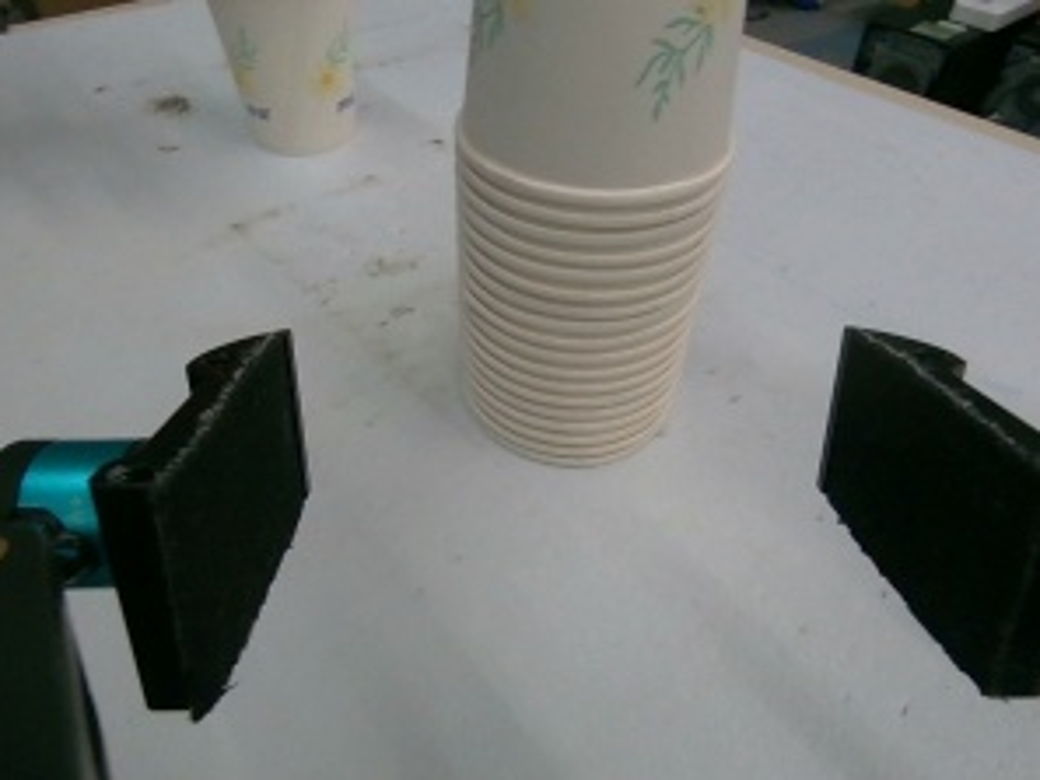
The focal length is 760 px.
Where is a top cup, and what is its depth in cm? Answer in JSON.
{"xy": [600, 99], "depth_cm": 16.2}
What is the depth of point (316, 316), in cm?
29.0
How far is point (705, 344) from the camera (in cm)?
28.1
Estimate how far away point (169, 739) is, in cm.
17.7
